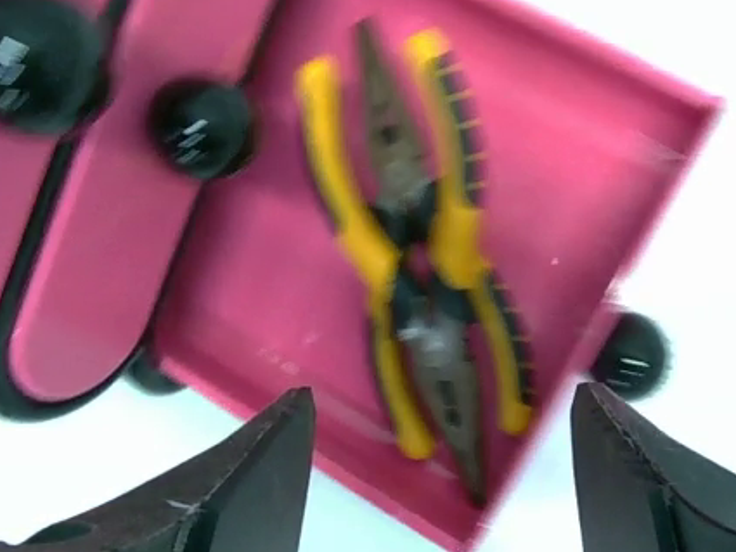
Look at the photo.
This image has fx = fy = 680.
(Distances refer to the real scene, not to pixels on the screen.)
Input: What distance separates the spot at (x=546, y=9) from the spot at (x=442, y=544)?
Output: 19.9 cm
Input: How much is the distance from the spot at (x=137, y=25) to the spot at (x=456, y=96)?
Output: 9.5 cm
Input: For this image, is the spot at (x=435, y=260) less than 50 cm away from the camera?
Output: Yes
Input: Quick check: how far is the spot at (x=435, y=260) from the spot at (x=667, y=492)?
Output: 15.1 cm
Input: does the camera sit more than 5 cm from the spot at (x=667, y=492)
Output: Yes
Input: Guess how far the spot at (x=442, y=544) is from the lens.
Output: 23.3 cm
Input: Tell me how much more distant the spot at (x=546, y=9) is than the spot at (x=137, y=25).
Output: 7.9 cm
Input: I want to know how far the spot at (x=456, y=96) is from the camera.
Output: 21.7 cm
